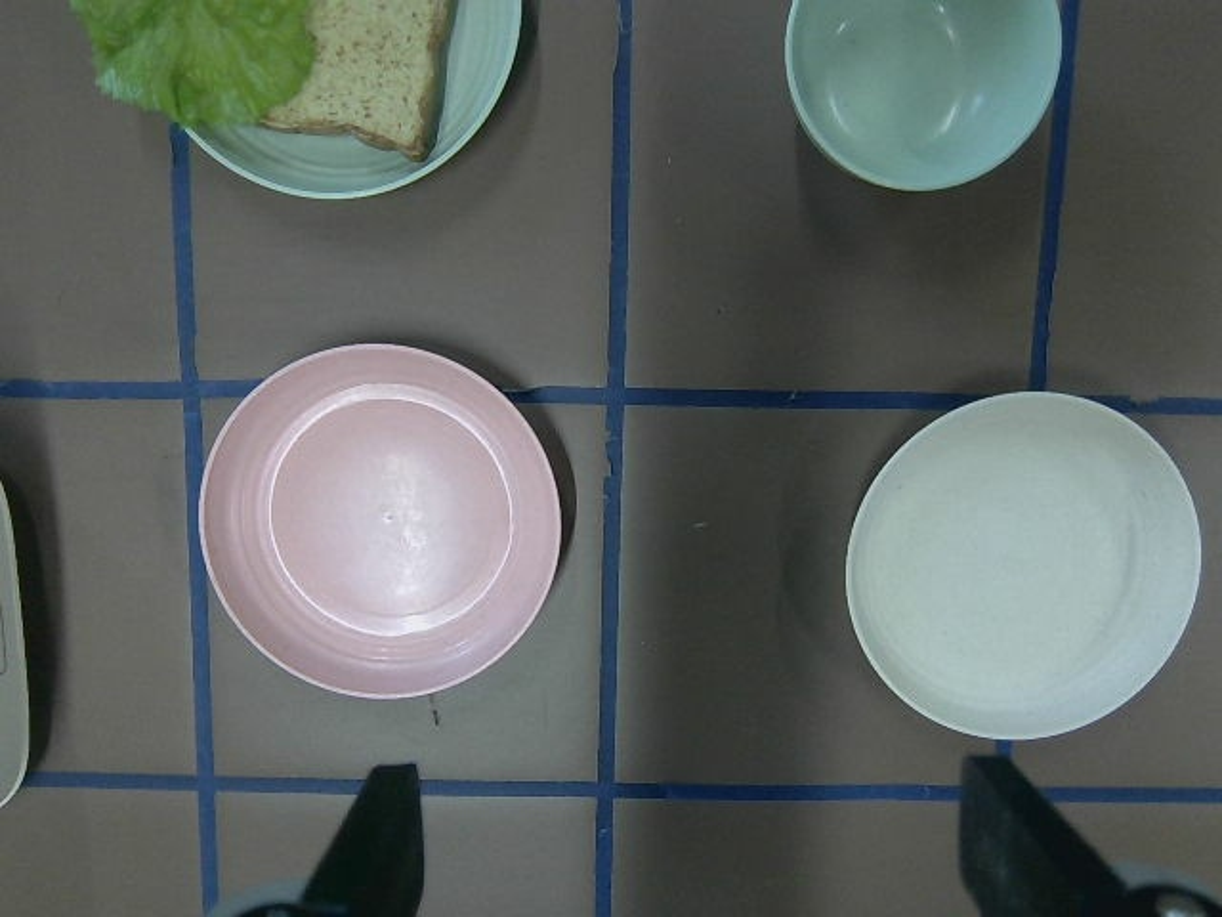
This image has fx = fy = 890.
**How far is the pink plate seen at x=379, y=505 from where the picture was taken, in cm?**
Maybe 51.3 cm.

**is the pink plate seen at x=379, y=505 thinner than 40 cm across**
yes

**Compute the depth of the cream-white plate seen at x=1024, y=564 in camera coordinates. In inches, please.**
The camera is 20.3 in from the cream-white plate seen at x=1024, y=564.

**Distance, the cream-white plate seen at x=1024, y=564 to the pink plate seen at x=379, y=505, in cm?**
They're about 37.7 cm apart.

